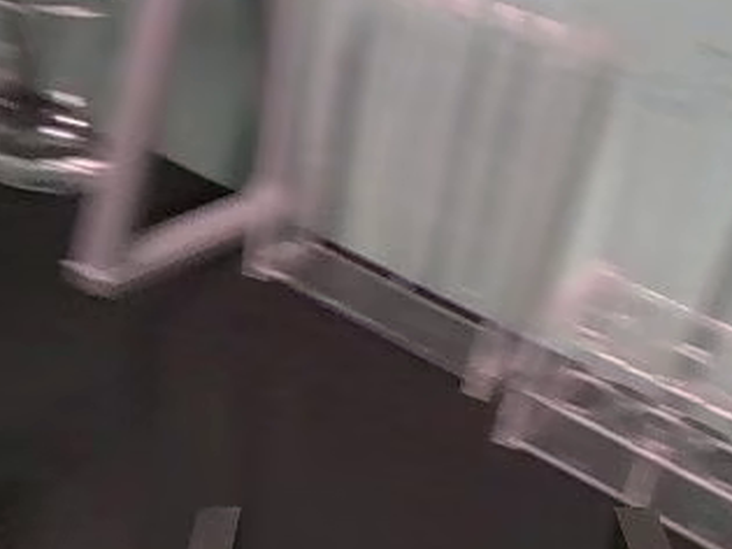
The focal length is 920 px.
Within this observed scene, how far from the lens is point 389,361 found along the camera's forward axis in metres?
0.47

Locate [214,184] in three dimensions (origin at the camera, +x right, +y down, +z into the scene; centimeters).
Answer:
(-10.4, -6.2, 63.5)

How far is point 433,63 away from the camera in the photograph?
0.49 metres

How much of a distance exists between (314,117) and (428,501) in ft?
0.71

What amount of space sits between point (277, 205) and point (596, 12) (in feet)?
0.66

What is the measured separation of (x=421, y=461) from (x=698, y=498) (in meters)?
0.12

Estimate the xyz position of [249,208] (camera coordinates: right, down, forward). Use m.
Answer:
(-0.072, -0.042, 0.573)

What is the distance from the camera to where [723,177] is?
42.7cm

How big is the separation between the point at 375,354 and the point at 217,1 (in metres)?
0.26

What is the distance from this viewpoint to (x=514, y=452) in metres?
0.43

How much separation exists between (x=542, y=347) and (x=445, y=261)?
8.5 cm

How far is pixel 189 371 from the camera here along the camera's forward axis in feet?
1.45

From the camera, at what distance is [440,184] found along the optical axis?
51.9 cm

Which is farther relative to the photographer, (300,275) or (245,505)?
(300,275)

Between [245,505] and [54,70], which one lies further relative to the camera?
[54,70]

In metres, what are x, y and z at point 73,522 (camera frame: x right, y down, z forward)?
(-0.110, 0.093, 0.348)

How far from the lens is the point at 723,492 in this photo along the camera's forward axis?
0.41 m

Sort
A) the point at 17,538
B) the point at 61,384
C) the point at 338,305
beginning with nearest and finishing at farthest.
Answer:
1. the point at 17,538
2. the point at 61,384
3. the point at 338,305

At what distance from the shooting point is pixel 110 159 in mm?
470

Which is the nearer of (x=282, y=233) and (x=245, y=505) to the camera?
(x=245, y=505)

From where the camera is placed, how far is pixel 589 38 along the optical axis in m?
0.43

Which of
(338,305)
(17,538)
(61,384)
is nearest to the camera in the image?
(17,538)

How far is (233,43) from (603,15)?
251mm
